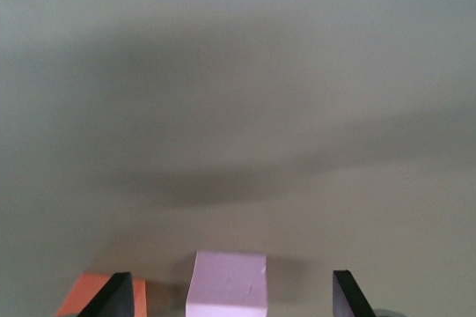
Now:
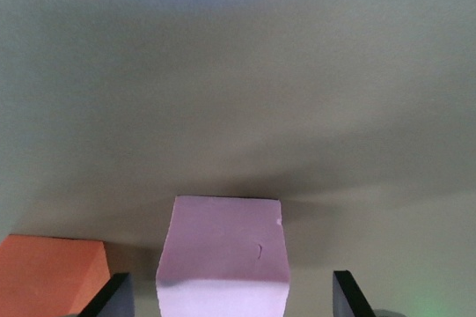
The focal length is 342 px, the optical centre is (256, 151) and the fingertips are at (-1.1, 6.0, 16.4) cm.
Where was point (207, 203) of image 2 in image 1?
[217, 256]
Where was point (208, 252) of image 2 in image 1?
[217, 288]
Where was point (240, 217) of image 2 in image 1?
[239, 266]
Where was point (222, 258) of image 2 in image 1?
[225, 292]
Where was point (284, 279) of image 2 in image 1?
[264, 307]
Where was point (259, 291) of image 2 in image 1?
[248, 315]
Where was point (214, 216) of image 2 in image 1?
[222, 265]
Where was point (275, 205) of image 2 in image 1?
[262, 258]
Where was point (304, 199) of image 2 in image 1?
[283, 254]
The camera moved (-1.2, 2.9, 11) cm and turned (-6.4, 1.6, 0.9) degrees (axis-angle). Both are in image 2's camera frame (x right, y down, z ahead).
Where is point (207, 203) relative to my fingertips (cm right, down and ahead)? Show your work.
In image 1: (217, 256)
Lens distortion: small, but the shift is too small to rely on once the turn is undone
Depth by eye ≈ 19.6 cm
Right of the camera = (x − centre x) × depth / focal length = (207 − 256) × 19.6 / 342 = -2.8 cm
Down from the camera = (y − centre y) × depth / focal length = (203 − 151) × 19.6 / 342 = 3.0 cm
Offset = (right, down, depth) − fingertips = (-2.8, 3.0, 19.6) − (-1.1, 6.0, 16.4) = (-1.7, -3.0, 3.2) cm
Is that point where the fingertips would close? no
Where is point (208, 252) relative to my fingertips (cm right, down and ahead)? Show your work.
In image 1: (217, 288)
Lens distortion: small
Corrected for the turn = (217, 288) rotated by (6.4, -1.6, -0.9) degrees = (211, 246)
Shift in y = 246 − 252 = -6 px, too small to triangulate
Depth by eye ≈ 16.4 cm
Right of the camera = (x − centre x) × depth / focal length = (208 − 256) × 16.4 / 342 = -2.3 cm
Down from the camera = (y − centre y) × depth / focal length = (252 − 151) × 16.4 / 342 = 4.8 cm
Offset = (right, down, depth) − fingertips = (-2.3, 4.8, 16.4) − (-1.1, 6.0, 16.4) = (-1.2, -1.2, 0.0) cm
Is that point where the fingertips would close? maybe
